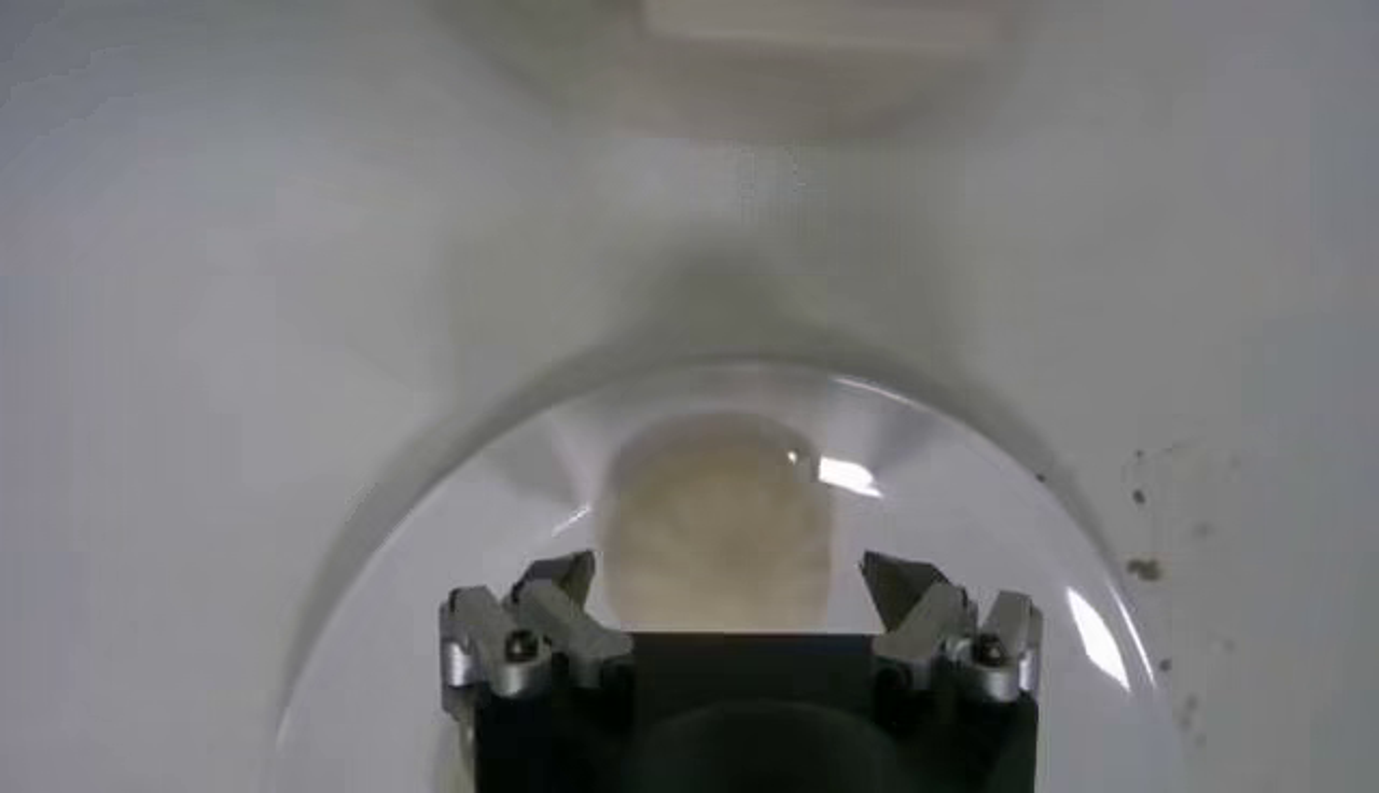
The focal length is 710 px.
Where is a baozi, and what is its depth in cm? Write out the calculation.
Location: (712, 524)
Edges: (595, 521), (832, 521)
Size in the image = 832 - 595 = 237 px
Actual size ≈ 8.7 cm
Depth = focal length * actual size / size in the image = 710 * 8.7 / 237 = 26.1 cm
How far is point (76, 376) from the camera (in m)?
0.24
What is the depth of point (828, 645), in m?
0.16
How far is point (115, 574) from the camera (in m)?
0.24
